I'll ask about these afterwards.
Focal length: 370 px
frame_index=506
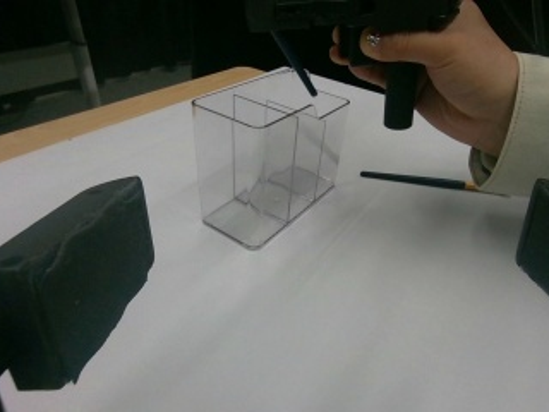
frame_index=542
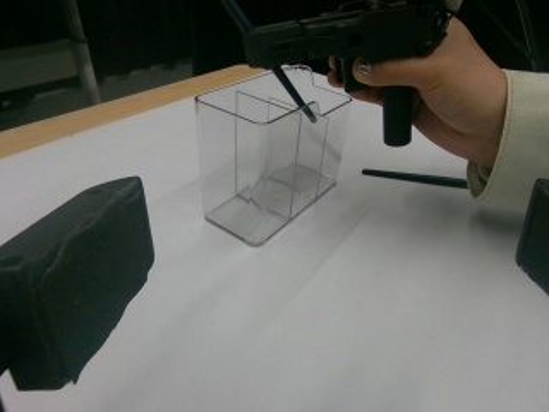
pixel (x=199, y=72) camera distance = 153 cm
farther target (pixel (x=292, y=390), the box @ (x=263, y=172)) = The box @ (x=263, y=172)
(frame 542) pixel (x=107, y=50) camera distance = 225 cm
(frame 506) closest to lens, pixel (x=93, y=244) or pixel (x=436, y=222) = Pixel (x=93, y=244)
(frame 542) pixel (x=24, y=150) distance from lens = 42 cm
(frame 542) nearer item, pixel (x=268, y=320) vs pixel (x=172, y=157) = Pixel (x=268, y=320)
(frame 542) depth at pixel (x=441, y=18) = 23 cm
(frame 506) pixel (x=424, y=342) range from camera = 22 cm
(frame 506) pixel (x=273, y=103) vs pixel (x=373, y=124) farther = Pixel (x=373, y=124)
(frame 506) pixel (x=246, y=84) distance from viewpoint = 29 cm
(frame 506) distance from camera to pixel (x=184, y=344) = 22 cm
